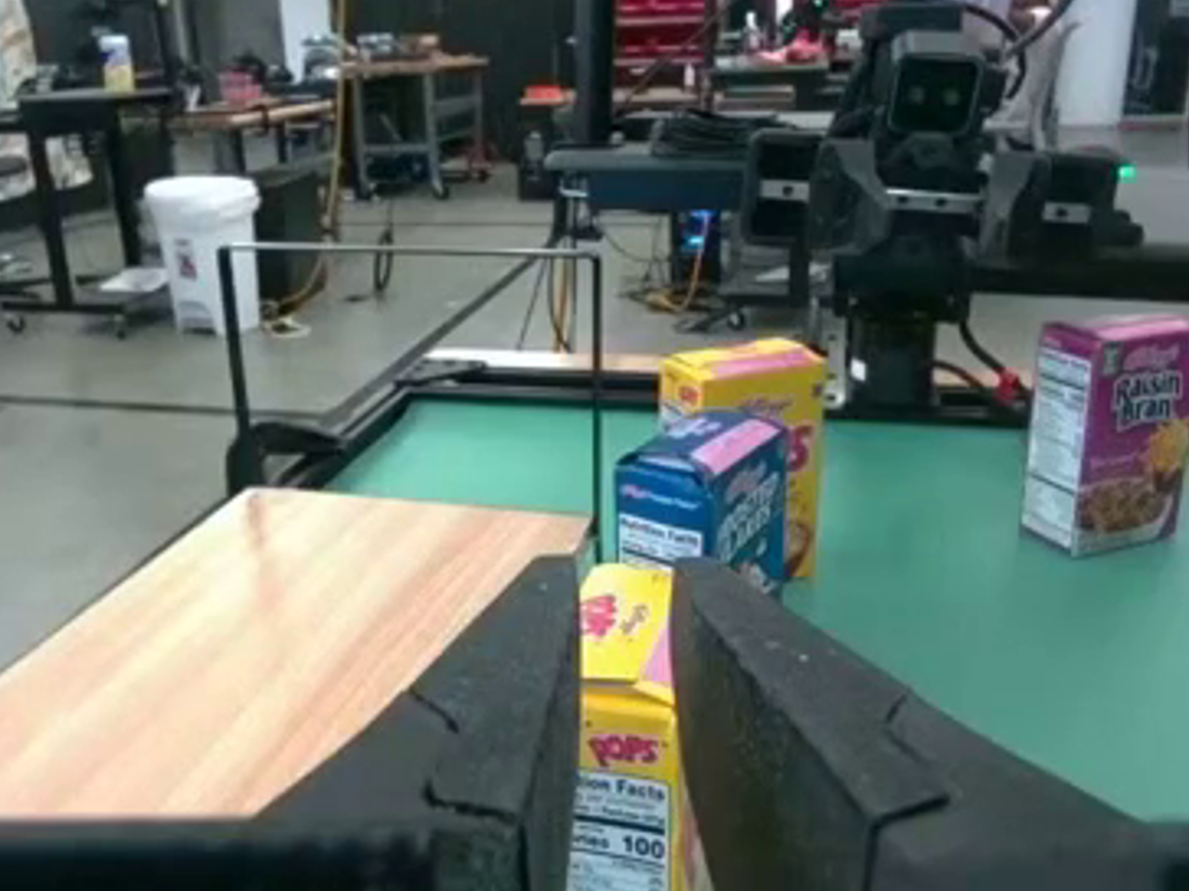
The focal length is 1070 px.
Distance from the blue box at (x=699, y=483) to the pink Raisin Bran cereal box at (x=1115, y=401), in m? Around 0.293 metres
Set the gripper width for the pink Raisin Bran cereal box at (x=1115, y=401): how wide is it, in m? Around 0.082 metres
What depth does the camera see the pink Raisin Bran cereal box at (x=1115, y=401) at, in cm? Around 54.5 centimetres
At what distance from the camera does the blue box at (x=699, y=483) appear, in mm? Around 383 millimetres
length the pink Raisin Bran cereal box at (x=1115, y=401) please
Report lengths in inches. Around 4.9 inches
